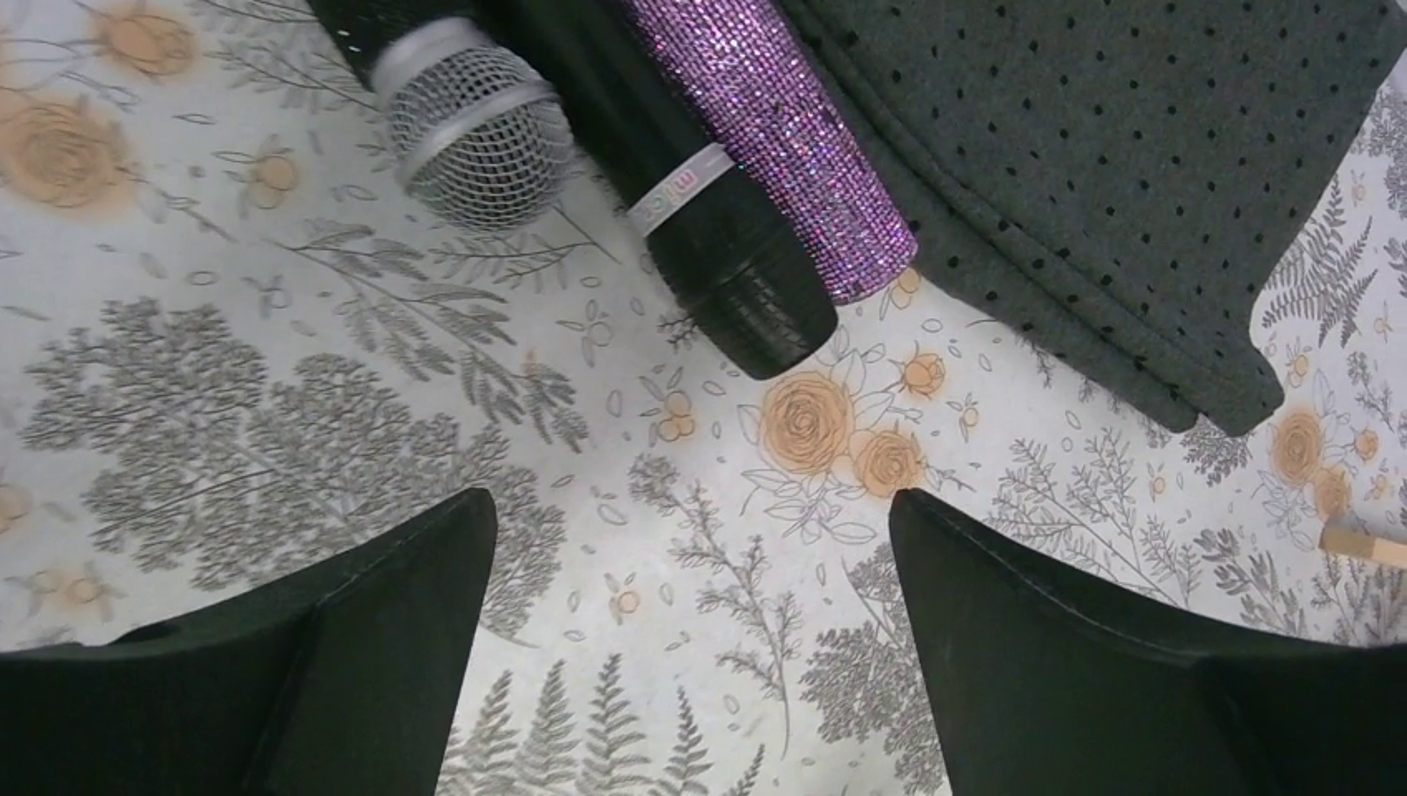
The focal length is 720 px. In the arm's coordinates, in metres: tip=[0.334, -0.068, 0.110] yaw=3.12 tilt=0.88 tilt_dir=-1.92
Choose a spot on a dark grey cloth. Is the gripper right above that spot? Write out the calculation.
Dark grey cloth: pixel (1105, 140)
Where the gripper would land: (593, 444)
Error right in the image ≈ 0.214 m
Error up in the image ≈ 0.123 m
Image right, in the arm's axes = (cos(yaw), sin(yaw)) = (cos(3.12), sin(3.12)) = (-1.000, 0.022)
Image up, in the arm's axes = (-sin(yaw), cos(yaw)) = (-0.022, -1.000)
Move = error right × image right + error up × image up = 0.214 × (-1.000, 0.022) + 0.123 × (-0.022, -1.000) = (-0.217, -0.118) m
New position = tip + move = (0.334, -0.068) + (-0.217, -0.118) = (0.117, -0.186) m
Length of the move = √((-0.217)² + (-0.118)²) = 0.247 m
Lined up (within 0.02 m)? 0.247 ≥ 0.02, so no
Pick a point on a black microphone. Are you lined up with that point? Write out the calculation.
Black microphone: pixel (481, 133)
Where the gripper would land: (593, 444)
Error right in the image ≈ -0.039 m
Error up in the image ≈ 0.086 m
Image right, in the arm's axes = (cos(yaw), sin(yaw)) = (cos(3.12), sin(3.12)) = (-1.000, 0.022)
Image up, in the arm's axes = (-sin(yaw), cos(yaw)) = (-0.022, -1.000)
Move = error right × image right + error up × image up = -0.039 × (-1.000, 0.022) + 0.086 × (-0.022, -1.000) = (0.037, -0.087) m
New position = tip + move = (0.334, -0.068) + (0.037, -0.087) = (0.371, -0.155) m
Length of the move = √(0.037² + (-0.087)²) = 0.095 m
Lined up (within 0.02 m)? 0.095 ≥ 0.02, so no
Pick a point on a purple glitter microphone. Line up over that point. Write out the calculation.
Purple glitter microphone: pixel (725, 48)
Where the gripper would land: (593, 444)
Error right in the image ≈ 0.033 m
Error up in the image ≈ 0.123 m
Image right, in the arm's axes = (cos(yaw), sin(yaw)) = (cos(3.12), sin(3.12)) = (-1.000, 0.022)
Image up, in the arm's axes = (-sin(yaw), cos(yaw)) = (-0.022, -1.000)
Move = error right × image right + error up × image up = 0.033 × (-1.000, 0.022) + 0.123 × (-0.022, -1.000) = (-0.036, -0.122) m
New position = tip + move = (0.334, -0.068) + (-0.036, -0.122) = (0.298, -0.190) m
Length of the move = √((-0.036)² + (-0.122)²) = 0.127 m
Lined up before the move (within 0.02 m)? 0.127 ≥ 0.02, so no
